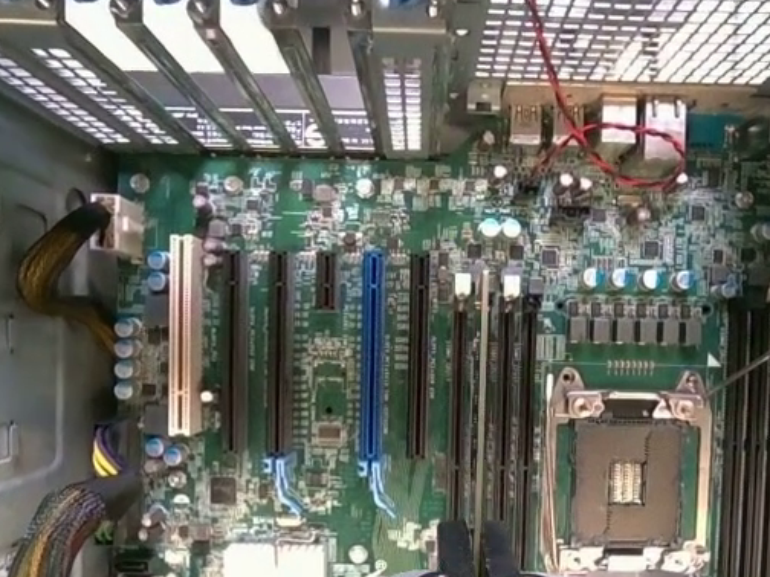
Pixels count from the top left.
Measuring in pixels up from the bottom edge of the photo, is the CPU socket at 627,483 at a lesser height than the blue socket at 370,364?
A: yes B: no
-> A
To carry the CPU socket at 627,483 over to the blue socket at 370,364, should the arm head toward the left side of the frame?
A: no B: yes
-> B
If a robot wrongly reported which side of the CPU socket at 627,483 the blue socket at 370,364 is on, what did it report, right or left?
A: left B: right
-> B
